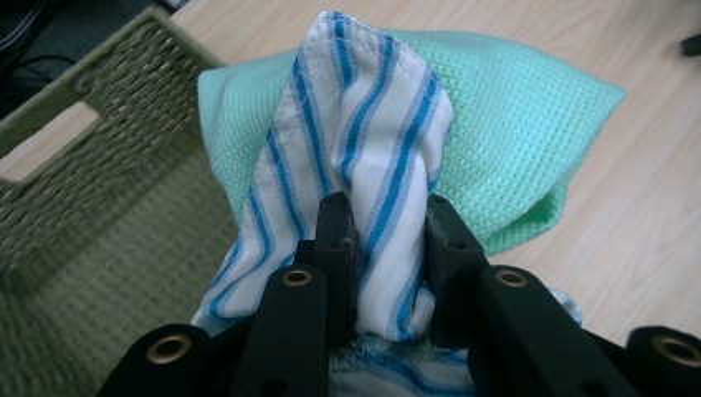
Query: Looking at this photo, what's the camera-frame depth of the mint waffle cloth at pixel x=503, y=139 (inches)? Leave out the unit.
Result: 4.3
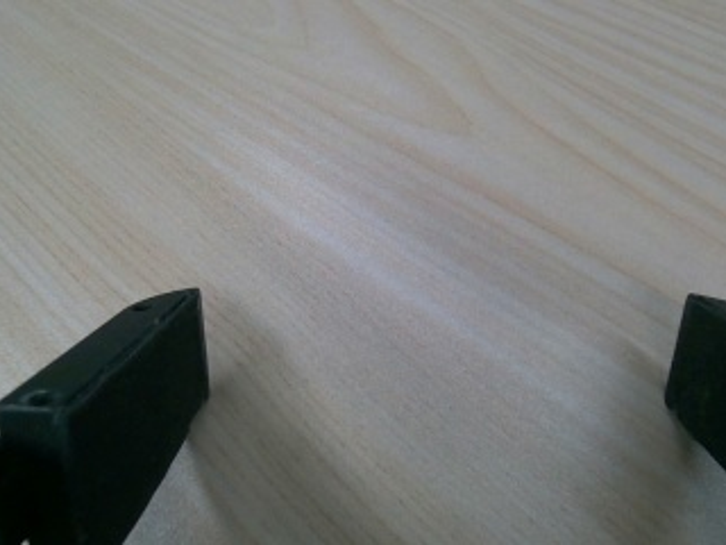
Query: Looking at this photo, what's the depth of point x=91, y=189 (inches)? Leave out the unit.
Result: 5.0
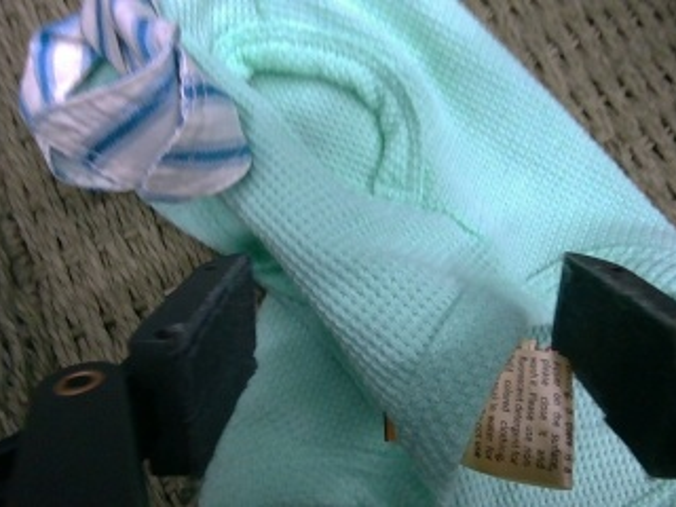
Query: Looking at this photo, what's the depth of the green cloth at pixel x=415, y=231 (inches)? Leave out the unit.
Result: 4.4
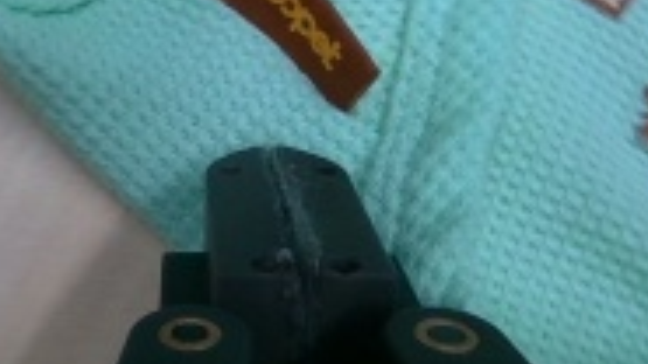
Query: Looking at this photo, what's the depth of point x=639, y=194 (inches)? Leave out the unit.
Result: 4.0
